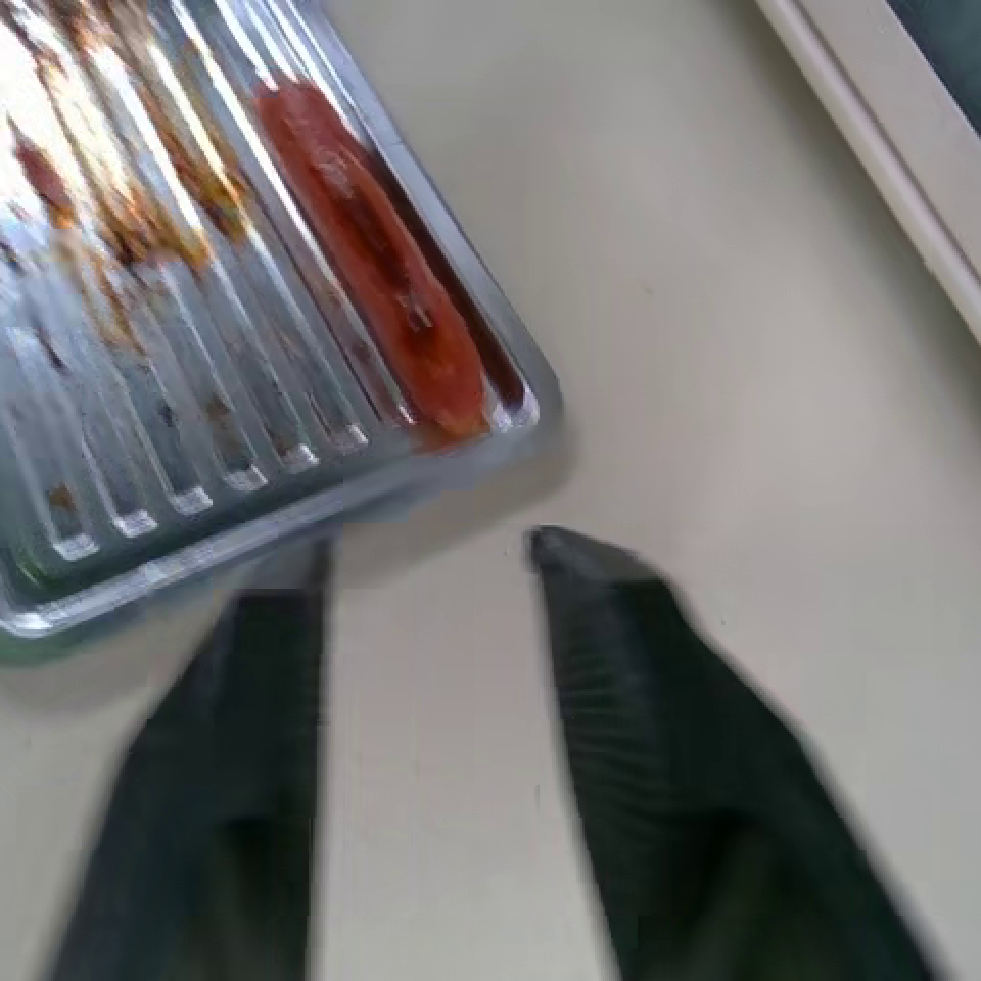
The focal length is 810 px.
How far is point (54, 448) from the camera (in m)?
0.17
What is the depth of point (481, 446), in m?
0.19
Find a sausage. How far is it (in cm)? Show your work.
Location: (379, 256)
Edges: (339, 278), (413, 239)
Size in the image = sqrt((413 - 339)**2 + (278 - 239)**2) = 84 px
Physical size ~ 2.1 cm
Depth = focal length * physical size / size in the image = 810 * 2.1 / 84 = 20.2 cm
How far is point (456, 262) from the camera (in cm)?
20.7
